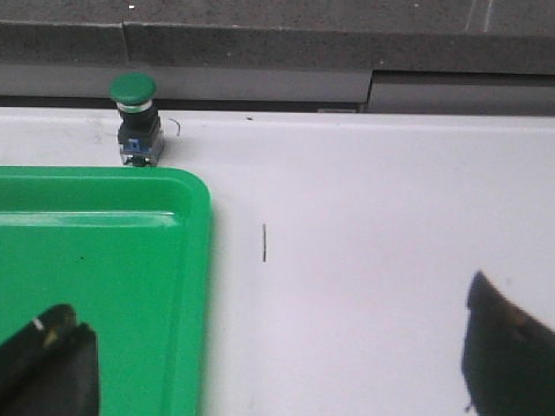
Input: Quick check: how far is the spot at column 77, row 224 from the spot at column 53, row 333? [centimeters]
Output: 36.6 centimeters
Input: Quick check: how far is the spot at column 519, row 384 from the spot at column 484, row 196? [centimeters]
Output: 42.0 centimeters
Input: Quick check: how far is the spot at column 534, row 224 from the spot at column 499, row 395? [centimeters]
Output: 40.6 centimeters
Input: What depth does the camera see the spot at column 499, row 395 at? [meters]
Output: 0.102 meters
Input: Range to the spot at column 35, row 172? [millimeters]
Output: 439 millimeters
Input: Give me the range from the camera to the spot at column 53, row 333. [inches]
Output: 3.9 inches
